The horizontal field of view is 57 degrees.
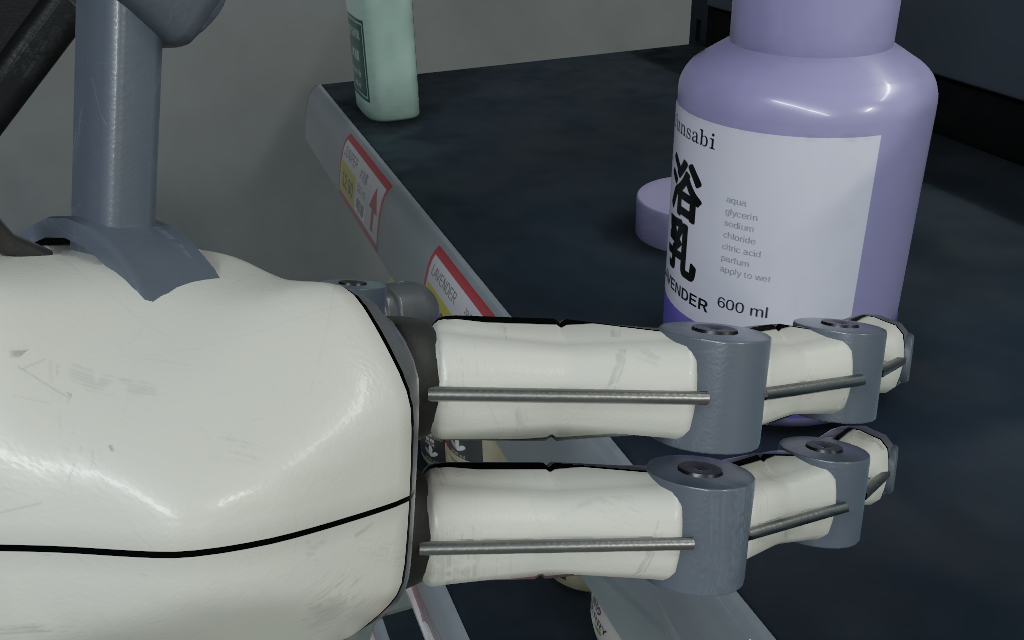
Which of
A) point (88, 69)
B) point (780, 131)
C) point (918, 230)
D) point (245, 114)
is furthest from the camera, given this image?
point (245, 114)

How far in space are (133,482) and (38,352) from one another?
19 millimetres

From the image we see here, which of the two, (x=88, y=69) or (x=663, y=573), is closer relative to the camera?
(x=88, y=69)

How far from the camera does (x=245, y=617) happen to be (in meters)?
0.112

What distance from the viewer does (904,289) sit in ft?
1.427

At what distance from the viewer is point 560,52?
1.877 meters

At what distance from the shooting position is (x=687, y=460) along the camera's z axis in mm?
159

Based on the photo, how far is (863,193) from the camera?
0.295 m

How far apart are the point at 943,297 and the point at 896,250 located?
5.17 inches

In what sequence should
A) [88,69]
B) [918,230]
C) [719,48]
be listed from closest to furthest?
[88,69] → [719,48] → [918,230]

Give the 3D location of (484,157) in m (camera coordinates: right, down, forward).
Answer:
(-0.018, -0.105, 0.614)

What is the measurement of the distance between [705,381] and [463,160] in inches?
19.03

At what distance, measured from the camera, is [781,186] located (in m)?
0.296

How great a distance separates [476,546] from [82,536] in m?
0.055

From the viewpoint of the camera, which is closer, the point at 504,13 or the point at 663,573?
the point at 663,573

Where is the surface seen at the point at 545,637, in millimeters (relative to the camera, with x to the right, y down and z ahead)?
(22, 212, 635)

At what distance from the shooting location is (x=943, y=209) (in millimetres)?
519

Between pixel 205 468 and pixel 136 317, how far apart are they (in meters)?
0.023

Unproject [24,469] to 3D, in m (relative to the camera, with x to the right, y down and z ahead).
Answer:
(-0.052, 0.016, 0.101)

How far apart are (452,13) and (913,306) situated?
4.882 feet

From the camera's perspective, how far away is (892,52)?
0.299 m

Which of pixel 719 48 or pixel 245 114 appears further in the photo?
pixel 245 114

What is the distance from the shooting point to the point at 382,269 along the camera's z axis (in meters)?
1.945
